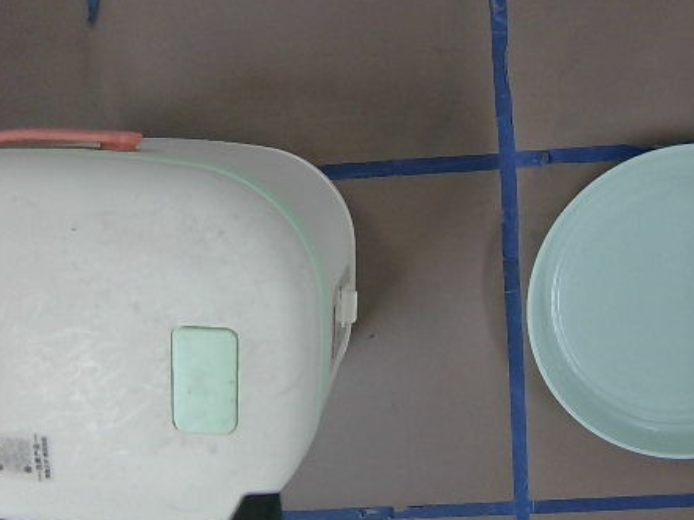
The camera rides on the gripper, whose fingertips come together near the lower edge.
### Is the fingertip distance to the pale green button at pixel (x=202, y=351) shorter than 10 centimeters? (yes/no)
No.

